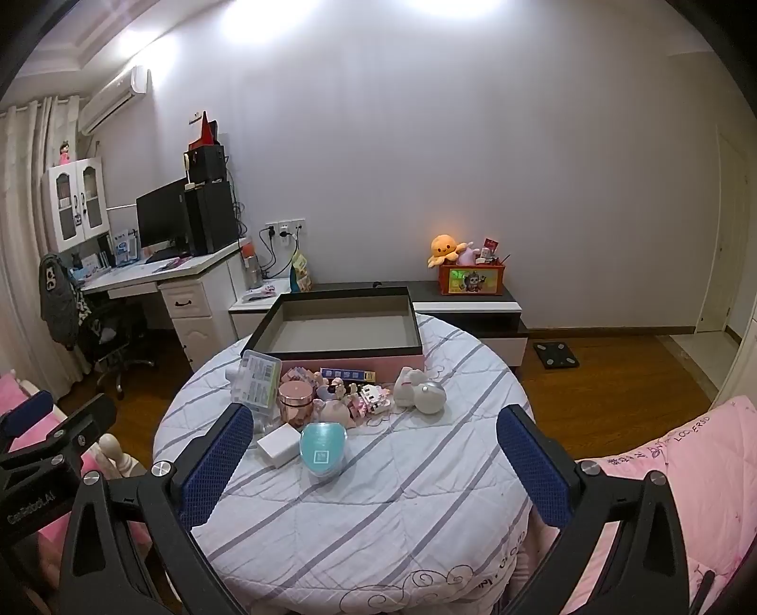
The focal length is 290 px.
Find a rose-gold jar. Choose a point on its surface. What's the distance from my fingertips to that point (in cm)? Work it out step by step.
Where the fingertips would meet: pixel (375, 405), depth ≈ 12.9 cm
Rose-gold jar: pixel (295, 396), depth ≈ 34.6 cm
Forward = object depth − fingertip depth = 34.6 − 12.9 = 21.7 cm
Right of the fingertips ≈ -9.6 cm
Down from the fingertips ≈ 5.2 cm
Total distance = √(forward² + right² + down²) = √(21.7² + (-9.6)² + 5.2²) = 24.3 cm
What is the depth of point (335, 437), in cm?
30.7
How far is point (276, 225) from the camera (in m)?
1.55
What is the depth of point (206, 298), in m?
1.23
